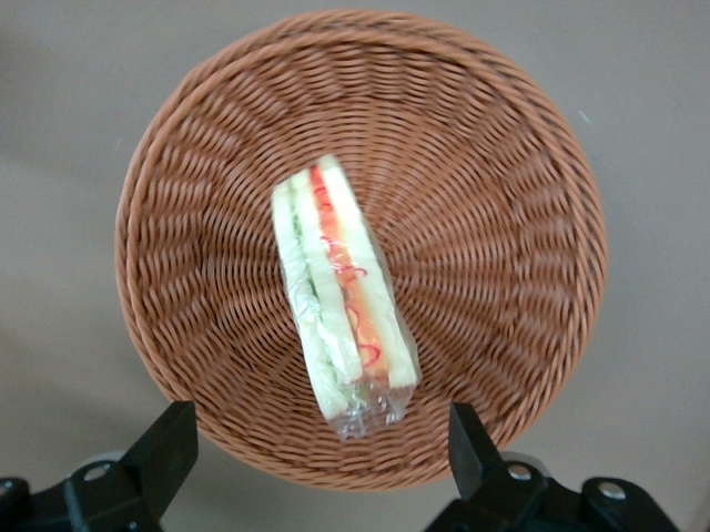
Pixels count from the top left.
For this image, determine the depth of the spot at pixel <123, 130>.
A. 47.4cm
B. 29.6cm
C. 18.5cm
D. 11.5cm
B.
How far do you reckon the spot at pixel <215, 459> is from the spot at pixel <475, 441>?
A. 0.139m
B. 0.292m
B.
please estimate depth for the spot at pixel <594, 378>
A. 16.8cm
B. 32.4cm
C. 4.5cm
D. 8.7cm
B.
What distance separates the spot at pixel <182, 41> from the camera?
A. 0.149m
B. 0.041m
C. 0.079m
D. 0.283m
D.
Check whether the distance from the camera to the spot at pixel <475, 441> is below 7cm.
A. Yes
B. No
B.
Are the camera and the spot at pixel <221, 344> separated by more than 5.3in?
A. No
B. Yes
B.
